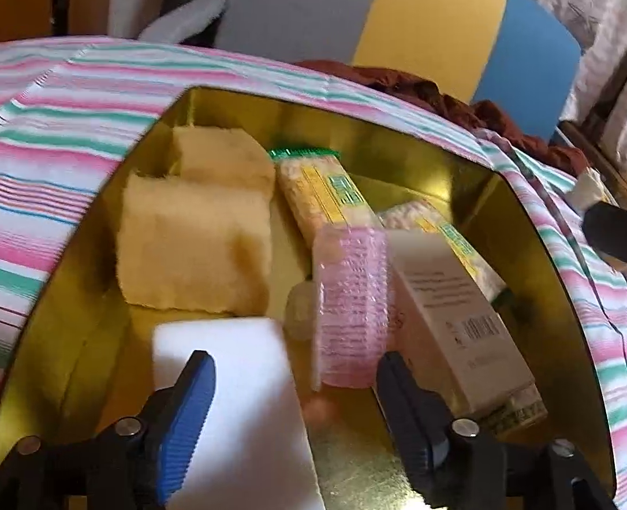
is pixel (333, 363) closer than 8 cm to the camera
no

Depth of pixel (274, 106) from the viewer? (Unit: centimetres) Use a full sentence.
The distance from the camera to pixel (274, 106) is 24.9 cm.

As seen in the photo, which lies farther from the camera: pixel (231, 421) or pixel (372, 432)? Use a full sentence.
Depth comparison of pixel (231, 421) and pixel (372, 432): the farther is pixel (372, 432).

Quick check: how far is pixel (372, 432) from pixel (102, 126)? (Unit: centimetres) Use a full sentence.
Pixel (102, 126) lies at a distance from pixel (372, 432) of about 29.6 cm.

